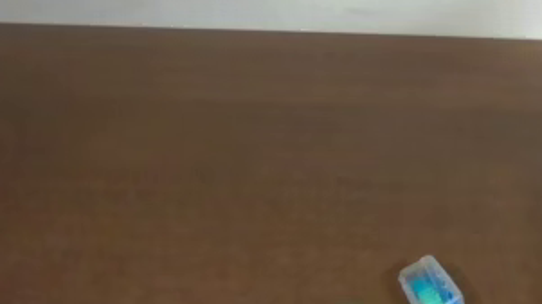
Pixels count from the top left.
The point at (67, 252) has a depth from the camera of 365 mm.
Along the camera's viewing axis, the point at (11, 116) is 507 mm out.
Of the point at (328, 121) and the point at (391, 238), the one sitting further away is the point at (328, 121).
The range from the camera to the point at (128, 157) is 444 mm.
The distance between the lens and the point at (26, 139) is 476 mm.
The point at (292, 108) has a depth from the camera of 484 mm.
